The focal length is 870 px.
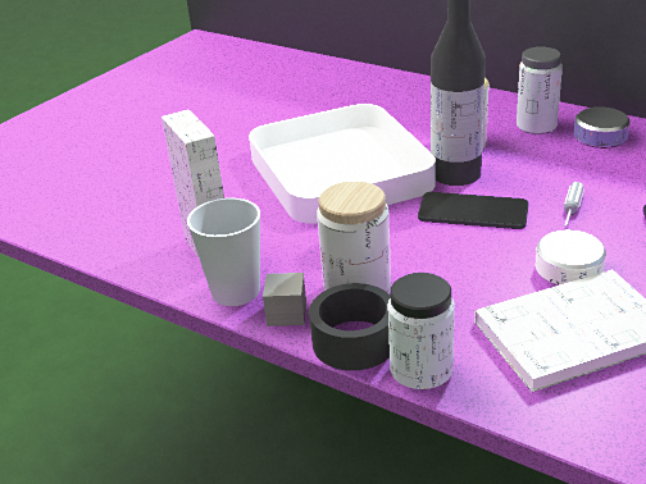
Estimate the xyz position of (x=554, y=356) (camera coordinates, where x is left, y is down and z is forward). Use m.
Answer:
(-0.250, 0.124, 0.921)

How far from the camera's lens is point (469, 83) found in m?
1.185

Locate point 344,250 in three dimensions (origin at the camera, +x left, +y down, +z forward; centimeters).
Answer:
(-2.5, 1.0, 99.6)

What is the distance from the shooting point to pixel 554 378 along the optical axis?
90.9 cm

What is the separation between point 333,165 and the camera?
134.3 cm

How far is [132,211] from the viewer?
1.275m

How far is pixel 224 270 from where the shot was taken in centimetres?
103.2

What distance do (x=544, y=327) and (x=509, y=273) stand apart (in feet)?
0.439

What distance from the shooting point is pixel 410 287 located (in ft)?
2.912

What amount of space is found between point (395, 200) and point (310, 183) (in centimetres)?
13.9

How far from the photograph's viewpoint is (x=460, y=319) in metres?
1.015

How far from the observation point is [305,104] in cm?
154.5

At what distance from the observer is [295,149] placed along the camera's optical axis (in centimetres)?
139.8

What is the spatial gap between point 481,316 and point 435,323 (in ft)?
0.452

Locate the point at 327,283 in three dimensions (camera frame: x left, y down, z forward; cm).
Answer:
(-0.6, 5.0, 104.4)
